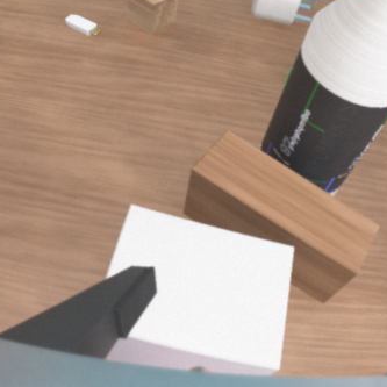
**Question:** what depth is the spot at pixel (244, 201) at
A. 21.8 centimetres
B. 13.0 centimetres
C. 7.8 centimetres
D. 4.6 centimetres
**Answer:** A

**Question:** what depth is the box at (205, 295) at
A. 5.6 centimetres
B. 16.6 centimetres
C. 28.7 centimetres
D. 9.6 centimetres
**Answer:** B

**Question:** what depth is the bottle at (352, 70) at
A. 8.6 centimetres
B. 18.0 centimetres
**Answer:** B

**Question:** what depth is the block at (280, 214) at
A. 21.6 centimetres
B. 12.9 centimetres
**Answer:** A

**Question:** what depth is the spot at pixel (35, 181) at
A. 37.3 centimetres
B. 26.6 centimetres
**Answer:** B

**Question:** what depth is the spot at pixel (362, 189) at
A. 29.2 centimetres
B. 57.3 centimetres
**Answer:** A

